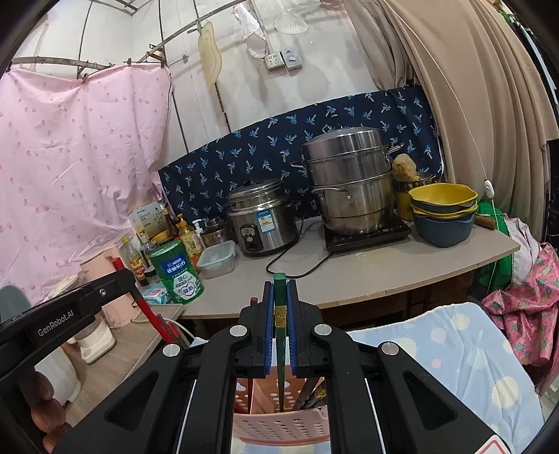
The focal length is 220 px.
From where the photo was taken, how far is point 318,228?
94.5 centimetres

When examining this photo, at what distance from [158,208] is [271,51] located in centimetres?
106.3

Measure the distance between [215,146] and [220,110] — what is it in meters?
0.24

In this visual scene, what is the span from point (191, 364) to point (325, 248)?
71.0 centimetres

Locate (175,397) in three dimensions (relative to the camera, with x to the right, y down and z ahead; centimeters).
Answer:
(-3.1, 4.9, 4.5)

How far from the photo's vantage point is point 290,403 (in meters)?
0.24

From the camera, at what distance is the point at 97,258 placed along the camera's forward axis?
0.47 metres

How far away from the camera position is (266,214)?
30.04 inches

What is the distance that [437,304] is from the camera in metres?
0.57

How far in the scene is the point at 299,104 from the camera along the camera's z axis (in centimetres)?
94.6

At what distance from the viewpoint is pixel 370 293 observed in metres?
0.46

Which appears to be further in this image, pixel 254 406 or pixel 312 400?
pixel 254 406

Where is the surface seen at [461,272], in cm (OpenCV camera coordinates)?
(45.7, 9.5, 40.2)

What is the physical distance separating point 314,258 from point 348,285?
206 millimetres

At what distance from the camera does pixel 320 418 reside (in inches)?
6.39

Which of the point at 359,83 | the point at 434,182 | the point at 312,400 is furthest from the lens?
the point at 359,83

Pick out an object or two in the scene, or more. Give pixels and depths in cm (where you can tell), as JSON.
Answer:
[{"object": "light blue sun-patterned cloth", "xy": [465, 352]}, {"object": "dark green chopstick", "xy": [279, 290], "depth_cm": 11.3}]

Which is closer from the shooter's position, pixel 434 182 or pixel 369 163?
pixel 369 163
